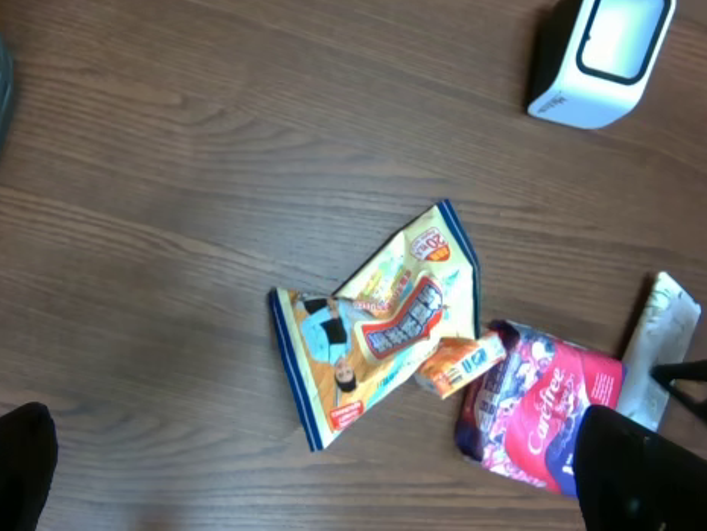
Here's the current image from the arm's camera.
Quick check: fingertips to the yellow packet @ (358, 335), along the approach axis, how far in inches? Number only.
10.9
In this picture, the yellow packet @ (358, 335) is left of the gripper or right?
right
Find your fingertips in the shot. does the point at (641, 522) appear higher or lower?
lower
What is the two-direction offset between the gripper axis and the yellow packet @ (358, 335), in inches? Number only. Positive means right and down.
(1.7, 6.7)
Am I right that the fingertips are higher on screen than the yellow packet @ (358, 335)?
no
